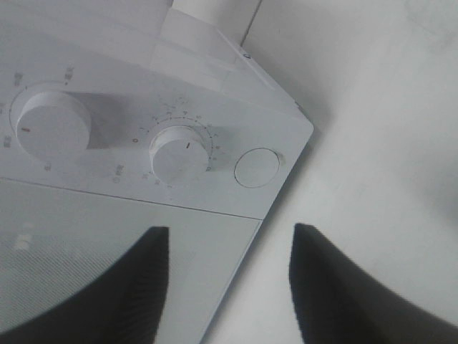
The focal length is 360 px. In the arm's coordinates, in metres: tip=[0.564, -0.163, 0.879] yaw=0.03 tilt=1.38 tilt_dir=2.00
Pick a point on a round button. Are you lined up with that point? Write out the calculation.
Round button: at (257, 167)
Where the gripper would land if lowered straight down: (452, 308)
Gap right in the image ~ -0.066 m
Gap up in the image ~ 0.116 m
Image right, in the arm's axes = (cos(yaw), sin(yaw)) = (cos(0.03), sin(0.03)) = (1.000, 0.030)
Image up, in the arm's axes = (-sin(yaw), cos(yaw)) = (-0.030, 1.000)
Move = gap right * image right + gap up * image up = -0.066 * (1.000, 0.030) + 0.116 * (-0.030, 1.000) = (-0.069, 0.114) m
Target = tip + move = (0.564, -0.163) + (-0.069, 0.114) = (0.495, -0.049) m
Distance to move = sqrt((-0.069)**2 + 0.114**2) = 0.133 m
Lined up (within 0.02 m)? 0.133 >= 0.02, so no
